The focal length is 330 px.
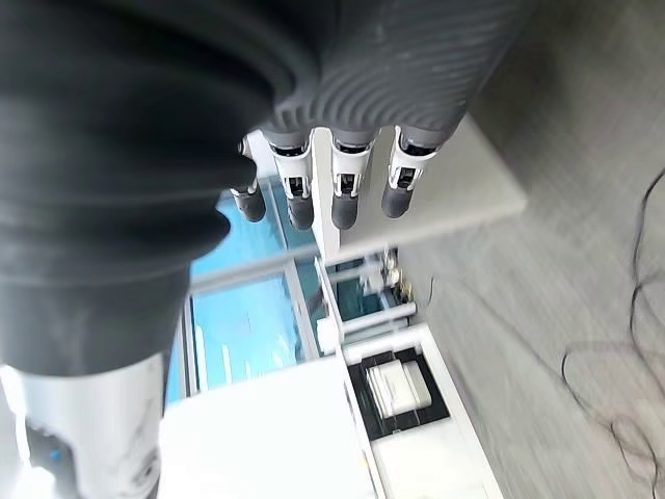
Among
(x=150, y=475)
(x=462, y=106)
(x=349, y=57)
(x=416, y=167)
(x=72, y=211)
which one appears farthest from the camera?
(x=416, y=167)

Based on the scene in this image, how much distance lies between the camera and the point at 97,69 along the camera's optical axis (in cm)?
4.7

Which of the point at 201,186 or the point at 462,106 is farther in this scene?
the point at 462,106

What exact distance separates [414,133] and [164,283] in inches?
3.73

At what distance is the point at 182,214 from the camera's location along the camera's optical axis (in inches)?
2.62

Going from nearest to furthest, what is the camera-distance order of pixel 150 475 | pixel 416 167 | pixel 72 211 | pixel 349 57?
pixel 72 211 → pixel 349 57 → pixel 150 475 → pixel 416 167

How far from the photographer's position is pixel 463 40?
0.08m

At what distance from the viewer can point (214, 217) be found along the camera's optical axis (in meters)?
0.08

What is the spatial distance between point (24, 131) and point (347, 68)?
0.07m

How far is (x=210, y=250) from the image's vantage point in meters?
0.09

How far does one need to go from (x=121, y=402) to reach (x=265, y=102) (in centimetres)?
9.0

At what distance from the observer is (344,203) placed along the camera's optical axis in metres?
0.18

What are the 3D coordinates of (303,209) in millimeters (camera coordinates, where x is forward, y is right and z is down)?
(198, -8, -34)

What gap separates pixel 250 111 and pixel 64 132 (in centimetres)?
3.3

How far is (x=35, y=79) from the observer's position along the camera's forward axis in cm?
4.6

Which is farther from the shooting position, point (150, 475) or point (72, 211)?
point (150, 475)

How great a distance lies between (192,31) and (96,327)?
0.07 m

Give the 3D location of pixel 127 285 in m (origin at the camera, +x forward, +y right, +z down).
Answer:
(0.072, -0.042, 0.004)

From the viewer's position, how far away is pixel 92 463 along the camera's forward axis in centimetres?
9.5

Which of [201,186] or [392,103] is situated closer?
[201,186]

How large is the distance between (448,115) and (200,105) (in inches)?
3.19

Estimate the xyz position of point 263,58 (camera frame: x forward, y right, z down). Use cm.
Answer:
(6.2, -1.0, -3.9)

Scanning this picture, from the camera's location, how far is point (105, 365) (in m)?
0.08
